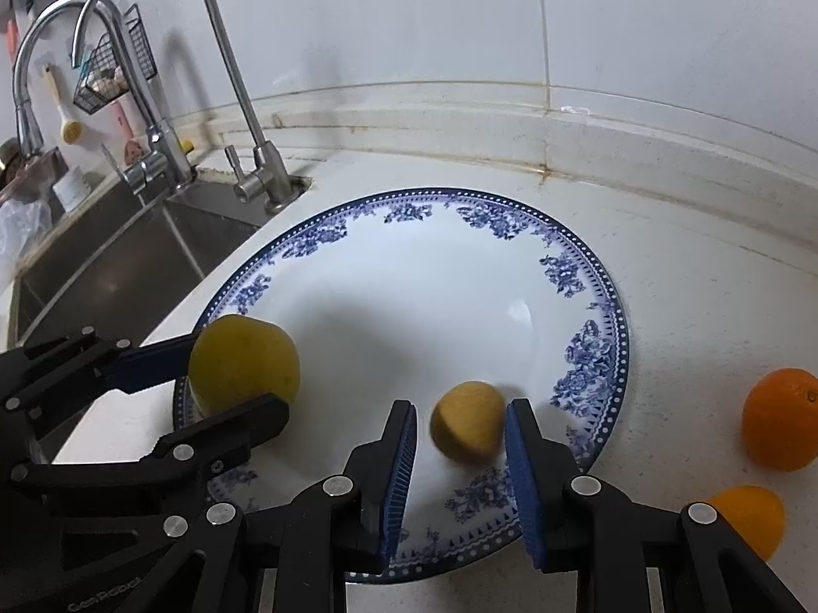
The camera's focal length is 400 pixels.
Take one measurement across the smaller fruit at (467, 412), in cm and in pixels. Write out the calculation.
Physical size ~ 2.9 cm
Edge pixels: (463, 464), (471, 381)
Size in the image = sqrt((471 - 463)**2 + (464 - 381)**2) = 83 px
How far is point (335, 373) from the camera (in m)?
0.170
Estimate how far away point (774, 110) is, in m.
0.159
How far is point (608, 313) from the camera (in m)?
0.161
